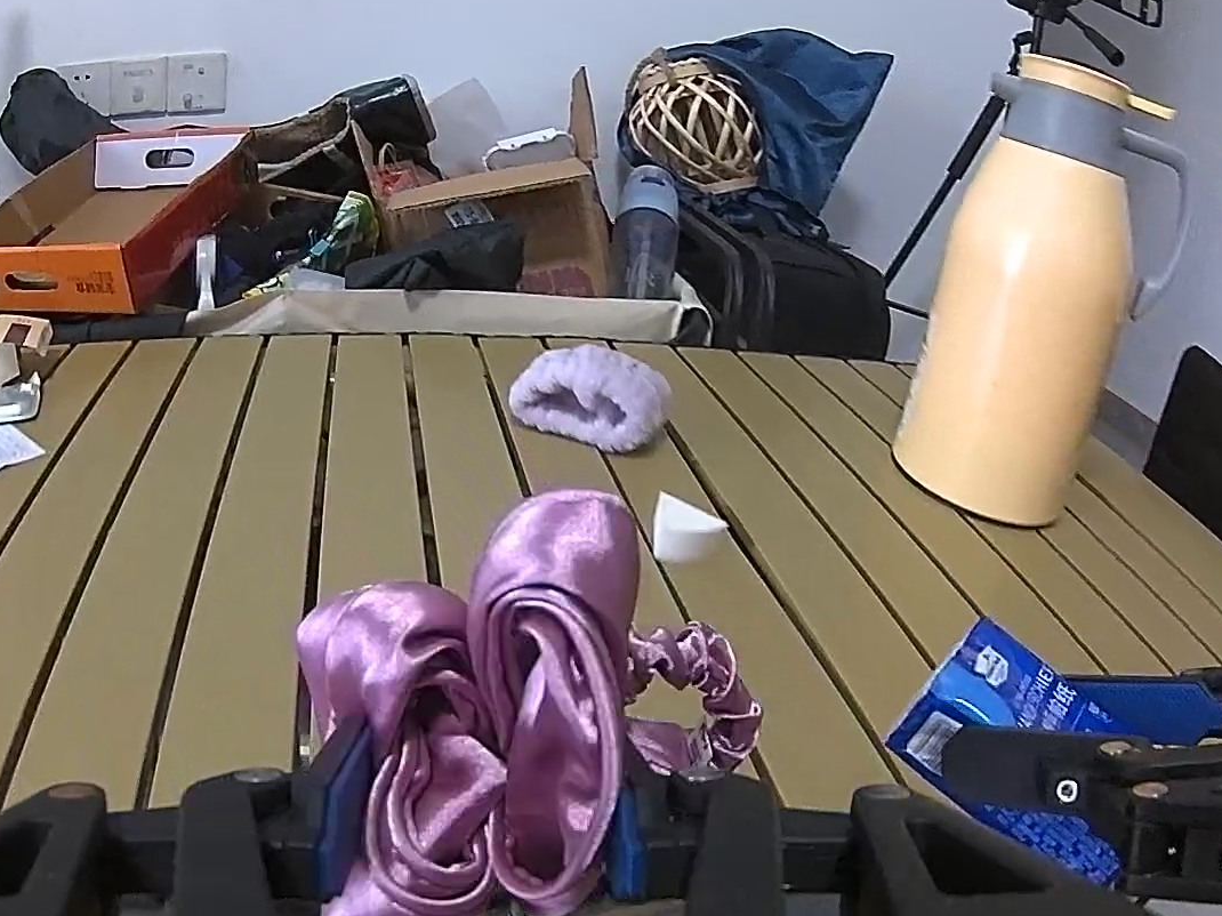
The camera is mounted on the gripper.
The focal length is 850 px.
If an ultrasonic sensor beside the lens pinged both, which echo would return last: the tall cream thermos or the bunched purple satin scrunchie? -> the tall cream thermos
If the bunched purple satin scrunchie and the tall cream thermos were packed into a tray keeping their left-to-right order from the photo, which end would the tall cream thermos go in, right or left? -> right
To carry the tall cream thermos over to the bunched purple satin scrunchie, should the arm head toward the right side of the frame? -> no
Assuming identical actual sizes, which would cover more pixels: the bunched purple satin scrunchie or the tall cream thermos? -> the bunched purple satin scrunchie
